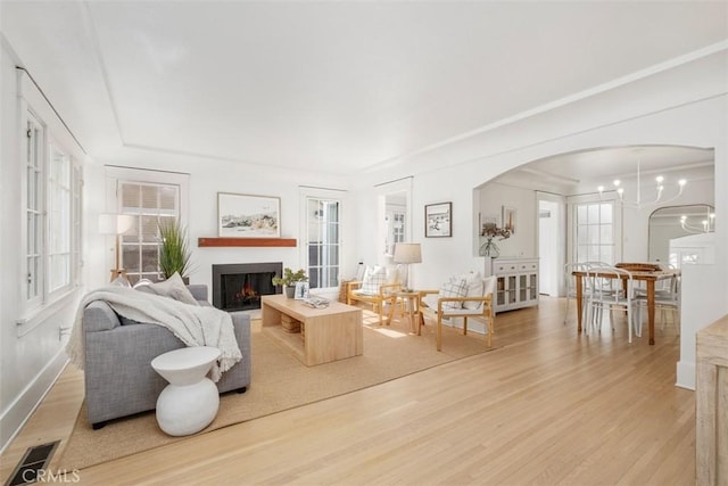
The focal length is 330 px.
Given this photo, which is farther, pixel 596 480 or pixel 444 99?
pixel 444 99

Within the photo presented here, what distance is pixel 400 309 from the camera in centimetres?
534

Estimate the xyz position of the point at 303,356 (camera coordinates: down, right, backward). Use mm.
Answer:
(1118, -598, -3252)

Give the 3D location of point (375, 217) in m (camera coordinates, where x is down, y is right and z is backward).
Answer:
(-0.47, 0.23, -6.26)

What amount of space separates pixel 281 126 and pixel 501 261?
3.84m

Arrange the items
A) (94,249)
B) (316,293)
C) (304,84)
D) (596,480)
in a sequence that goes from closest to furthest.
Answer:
(596,480)
(304,84)
(94,249)
(316,293)

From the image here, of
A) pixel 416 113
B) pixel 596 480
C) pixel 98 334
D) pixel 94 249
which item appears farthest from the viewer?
pixel 94 249

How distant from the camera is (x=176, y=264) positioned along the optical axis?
437cm

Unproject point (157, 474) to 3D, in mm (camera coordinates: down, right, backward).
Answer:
(1155, -1033, -1655)

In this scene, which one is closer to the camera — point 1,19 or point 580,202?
point 1,19

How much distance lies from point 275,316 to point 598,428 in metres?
3.70

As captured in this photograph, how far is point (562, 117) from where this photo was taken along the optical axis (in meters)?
3.36

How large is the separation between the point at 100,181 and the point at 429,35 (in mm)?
4755

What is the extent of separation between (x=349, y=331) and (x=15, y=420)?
94.0 inches

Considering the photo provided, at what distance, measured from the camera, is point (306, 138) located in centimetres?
423

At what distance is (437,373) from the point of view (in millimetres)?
2941

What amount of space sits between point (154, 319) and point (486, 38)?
2888 millimetres

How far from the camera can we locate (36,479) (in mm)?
1614

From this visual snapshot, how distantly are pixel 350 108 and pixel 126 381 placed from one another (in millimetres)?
2871

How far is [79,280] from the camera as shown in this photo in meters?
3.92

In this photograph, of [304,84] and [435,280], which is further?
[435,280]

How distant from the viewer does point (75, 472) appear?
1.66 m

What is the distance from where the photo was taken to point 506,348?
3.62m
